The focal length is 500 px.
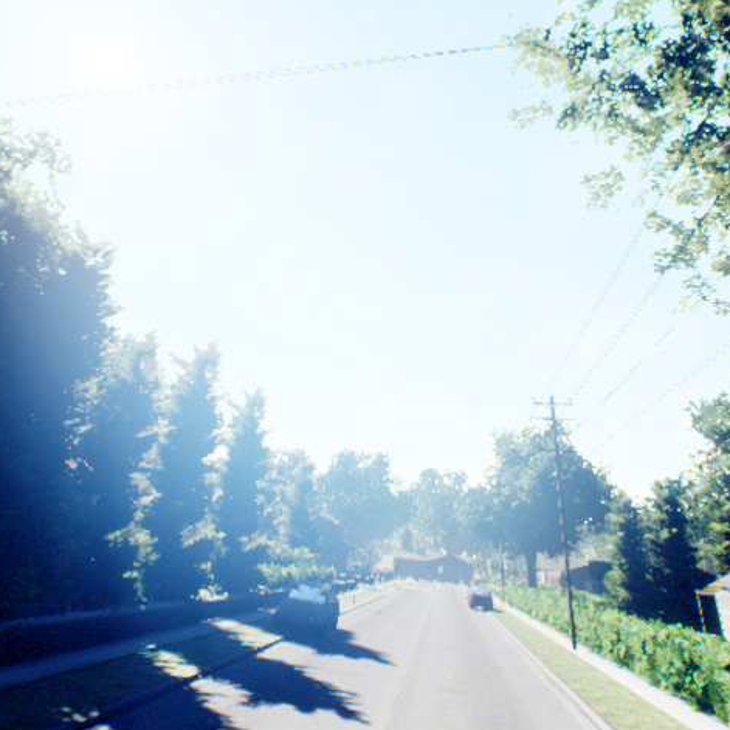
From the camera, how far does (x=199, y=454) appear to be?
20268 mm

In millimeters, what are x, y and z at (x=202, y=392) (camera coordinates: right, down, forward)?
(-6837, 1088, 20374)

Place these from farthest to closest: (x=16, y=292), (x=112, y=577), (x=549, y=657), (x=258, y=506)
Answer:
(x=258, y=506) → (x=549, y=657) → (x=112, y=577) → (x=16, y=292)

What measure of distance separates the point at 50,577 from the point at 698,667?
1686 centimetres

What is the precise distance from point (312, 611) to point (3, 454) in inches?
490

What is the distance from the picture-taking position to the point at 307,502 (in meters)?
71.6

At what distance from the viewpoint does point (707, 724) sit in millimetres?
13139

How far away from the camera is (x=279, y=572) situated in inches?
1195

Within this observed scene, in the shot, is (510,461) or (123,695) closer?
(123,695)

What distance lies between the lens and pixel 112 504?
15645 mm

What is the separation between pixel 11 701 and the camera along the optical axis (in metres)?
8.30

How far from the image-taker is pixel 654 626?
17302 millimetres

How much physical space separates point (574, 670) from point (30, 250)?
23445 millimetres

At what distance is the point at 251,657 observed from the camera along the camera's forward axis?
1456 centimetres

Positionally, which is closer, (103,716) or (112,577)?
(103,716)

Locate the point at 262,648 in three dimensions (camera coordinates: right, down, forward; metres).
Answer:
(-3.23, 8.63, 15.97)

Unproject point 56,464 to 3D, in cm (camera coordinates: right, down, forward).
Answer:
(-789, 248, 1238)

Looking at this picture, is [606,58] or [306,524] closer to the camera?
[606,58]

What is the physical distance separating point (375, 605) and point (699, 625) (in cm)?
3819

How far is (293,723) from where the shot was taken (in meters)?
9.51

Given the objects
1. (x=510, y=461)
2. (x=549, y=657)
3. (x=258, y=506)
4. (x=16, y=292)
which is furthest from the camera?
(x=510, y=461)

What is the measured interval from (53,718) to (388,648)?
43.2ft

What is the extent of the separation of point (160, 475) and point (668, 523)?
55.2 metres
